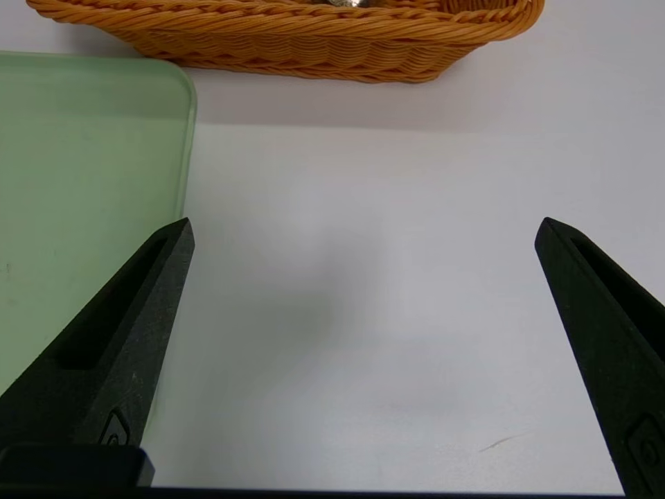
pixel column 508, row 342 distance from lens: 28.2 cm
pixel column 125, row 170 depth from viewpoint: 30.4 cm
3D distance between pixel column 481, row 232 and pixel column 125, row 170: 24.5 cm
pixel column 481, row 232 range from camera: 30.4 cm
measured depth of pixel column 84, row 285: 27.8 cm
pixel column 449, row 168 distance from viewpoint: 31.8 cm
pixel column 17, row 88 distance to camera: 32.0 cm
